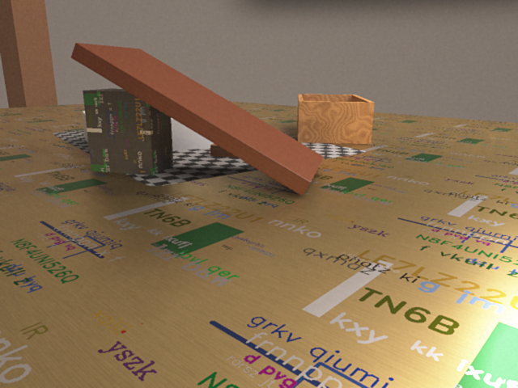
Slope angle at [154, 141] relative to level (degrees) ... 90 deg
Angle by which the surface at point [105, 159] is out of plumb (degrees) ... 0 deg
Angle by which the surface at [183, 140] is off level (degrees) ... 90 deg
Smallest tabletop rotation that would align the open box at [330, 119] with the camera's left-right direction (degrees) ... 85 deg
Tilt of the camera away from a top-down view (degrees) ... 74 deg
